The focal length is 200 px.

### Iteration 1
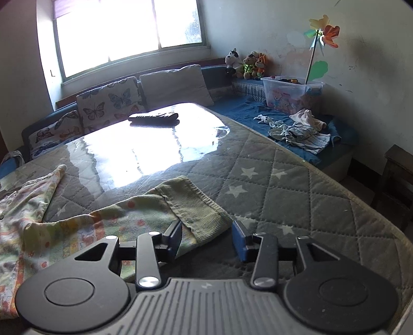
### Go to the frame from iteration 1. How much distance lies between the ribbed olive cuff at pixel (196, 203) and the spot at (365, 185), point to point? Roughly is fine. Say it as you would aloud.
One hundred forty-four centimetres


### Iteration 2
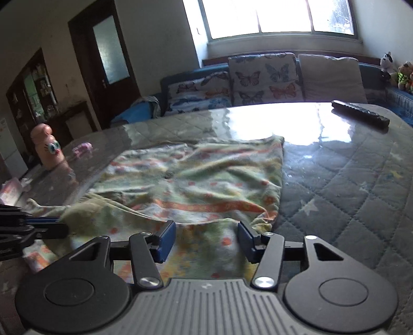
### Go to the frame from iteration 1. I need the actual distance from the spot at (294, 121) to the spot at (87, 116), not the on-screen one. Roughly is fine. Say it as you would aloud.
One hundred sixty-nine centimetres

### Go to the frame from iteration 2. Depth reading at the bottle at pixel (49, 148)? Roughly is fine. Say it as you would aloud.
Forty-nine centimetres

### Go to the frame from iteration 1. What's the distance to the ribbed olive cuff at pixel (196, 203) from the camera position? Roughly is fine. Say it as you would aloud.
Twenty centimetres

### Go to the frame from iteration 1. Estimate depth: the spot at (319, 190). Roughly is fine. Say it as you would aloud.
Twenty centimetres

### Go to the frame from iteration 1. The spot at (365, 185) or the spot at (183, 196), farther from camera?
The spot at (365, 185)

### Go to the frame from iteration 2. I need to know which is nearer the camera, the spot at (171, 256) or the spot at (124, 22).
The spot at (171, 256)

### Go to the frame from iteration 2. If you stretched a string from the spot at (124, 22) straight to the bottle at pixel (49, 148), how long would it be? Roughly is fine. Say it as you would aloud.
Two hundred five centimetres

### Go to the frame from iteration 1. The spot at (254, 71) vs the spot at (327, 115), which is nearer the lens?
The spot at (327, 115)

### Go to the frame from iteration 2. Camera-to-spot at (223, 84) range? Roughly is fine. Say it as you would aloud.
One hundred sixty-seven centimetres

